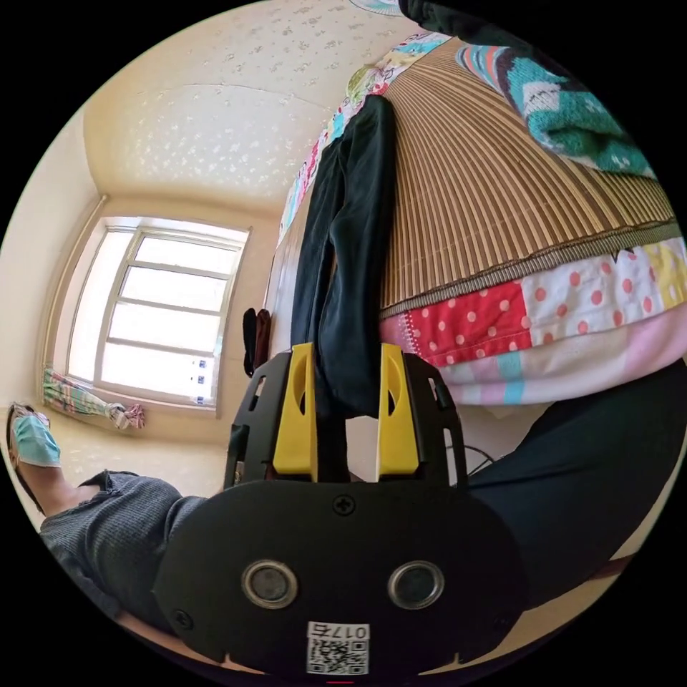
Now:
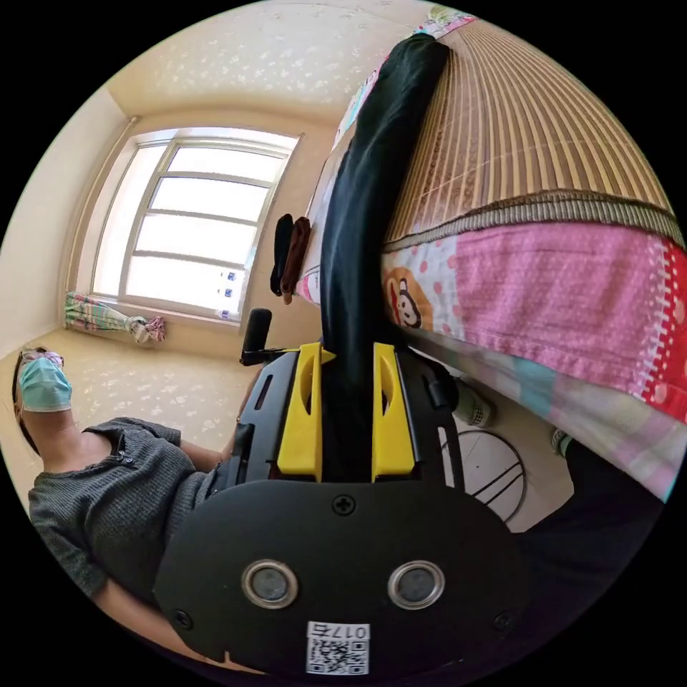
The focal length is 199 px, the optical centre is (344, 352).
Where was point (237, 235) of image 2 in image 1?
[203, 325]
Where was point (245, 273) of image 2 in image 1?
[215, 360]
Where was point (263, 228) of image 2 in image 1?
[227, 318]
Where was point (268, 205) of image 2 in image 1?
[228, 296]
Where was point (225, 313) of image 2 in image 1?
[199, 399]
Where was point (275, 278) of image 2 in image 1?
[247, 362]
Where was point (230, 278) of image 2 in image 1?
[201, 366]
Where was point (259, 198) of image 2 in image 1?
[220, 289]
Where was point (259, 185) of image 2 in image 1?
[218, 277]
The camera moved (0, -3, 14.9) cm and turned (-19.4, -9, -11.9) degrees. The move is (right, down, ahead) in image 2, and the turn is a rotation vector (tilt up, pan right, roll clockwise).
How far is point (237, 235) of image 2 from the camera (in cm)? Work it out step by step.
Same point in image 1: (203, 325)
Lens distortion: too large to triangulate
Estimated depth ~ 157.6 cm
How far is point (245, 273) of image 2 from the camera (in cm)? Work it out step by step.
Same point in image 1: (215, 360)
Lens distortion: too large to triangulate
Estimated depth ~ 166.7 cm
